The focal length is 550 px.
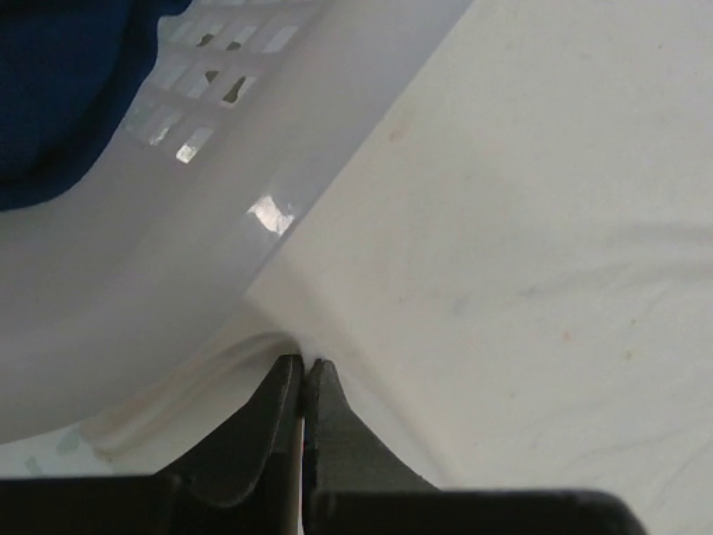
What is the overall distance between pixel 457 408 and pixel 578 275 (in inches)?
3.28

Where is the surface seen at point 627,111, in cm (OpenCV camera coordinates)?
(11.9, -6.9, 24.5)

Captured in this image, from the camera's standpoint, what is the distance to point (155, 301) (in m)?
0.07

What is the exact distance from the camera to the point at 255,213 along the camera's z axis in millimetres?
72

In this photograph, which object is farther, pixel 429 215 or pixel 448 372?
pixel 448 372

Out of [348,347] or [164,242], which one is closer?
[164,242]

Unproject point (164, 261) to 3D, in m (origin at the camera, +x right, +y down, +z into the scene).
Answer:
(-0.026, -0.001, 0.071)

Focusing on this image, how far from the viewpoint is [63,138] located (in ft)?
0.30

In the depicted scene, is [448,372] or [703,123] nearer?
[448,372]

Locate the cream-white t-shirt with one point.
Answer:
(551, 218)

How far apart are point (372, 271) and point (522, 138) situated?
0.08 m

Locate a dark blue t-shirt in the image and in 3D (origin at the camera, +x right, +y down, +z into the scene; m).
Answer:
(7, 64), at (-0.056, -0.032, 0.085)

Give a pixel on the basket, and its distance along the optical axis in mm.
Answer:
(301, 122), 73 mm

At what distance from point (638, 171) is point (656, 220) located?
3.1cm

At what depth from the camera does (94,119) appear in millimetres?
96

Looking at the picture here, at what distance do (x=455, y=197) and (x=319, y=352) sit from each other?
3.12 inches

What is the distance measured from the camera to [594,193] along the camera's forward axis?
0.811 ft

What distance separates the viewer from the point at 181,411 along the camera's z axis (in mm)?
186

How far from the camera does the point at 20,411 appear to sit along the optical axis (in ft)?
0.23

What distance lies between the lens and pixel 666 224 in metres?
0.28
